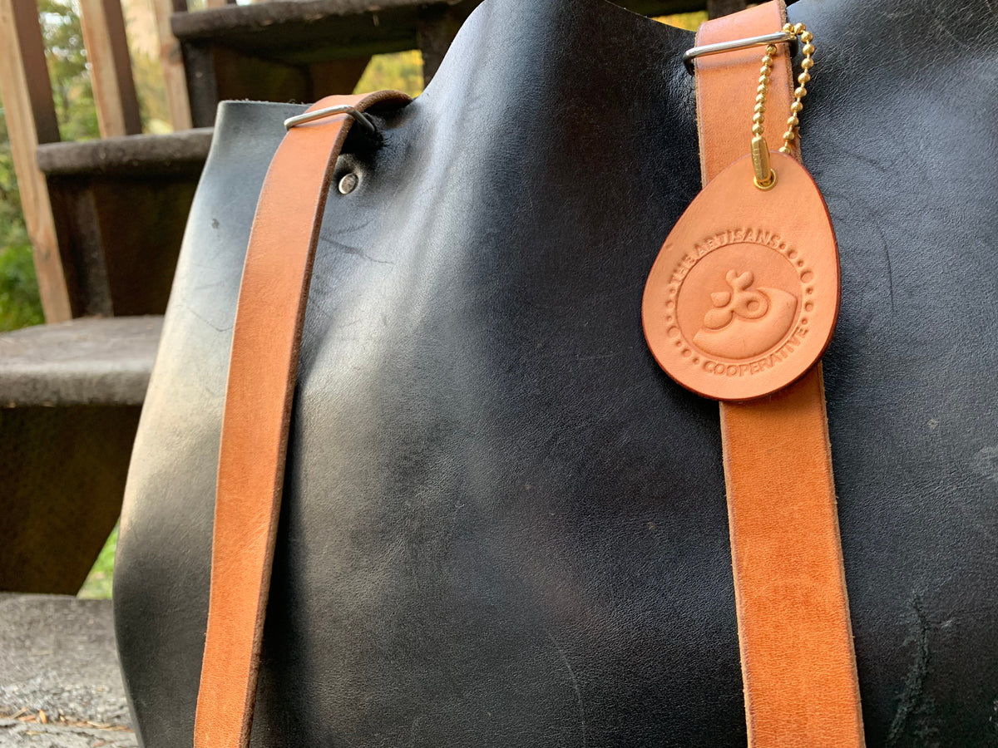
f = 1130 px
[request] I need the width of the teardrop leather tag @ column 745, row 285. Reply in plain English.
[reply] The teardrop leather tag @ column 745, row 285 is approximately 0.045 m in width.
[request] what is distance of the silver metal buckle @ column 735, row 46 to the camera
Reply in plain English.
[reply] The camera's distance to the silver metal buckle @ column 735, row 46 comes out to 0.292 m.
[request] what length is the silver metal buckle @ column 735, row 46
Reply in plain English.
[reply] In real life, the silver metal buckle @ column 735, row 46 is about 0.030 m long.
